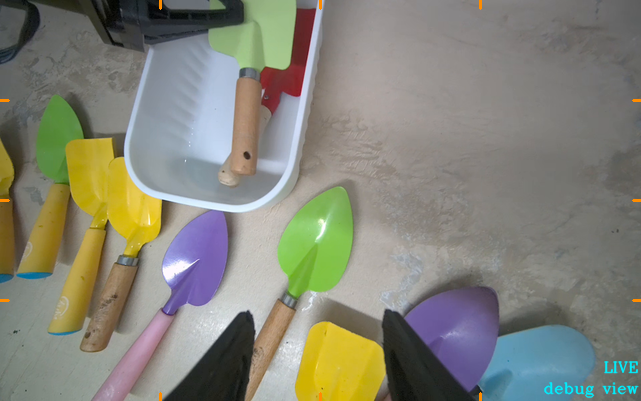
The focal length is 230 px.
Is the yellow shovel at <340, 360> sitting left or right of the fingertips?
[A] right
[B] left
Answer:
A
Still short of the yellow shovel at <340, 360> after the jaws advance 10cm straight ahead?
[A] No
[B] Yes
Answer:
A
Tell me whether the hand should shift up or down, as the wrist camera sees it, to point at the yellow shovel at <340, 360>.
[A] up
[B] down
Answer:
B
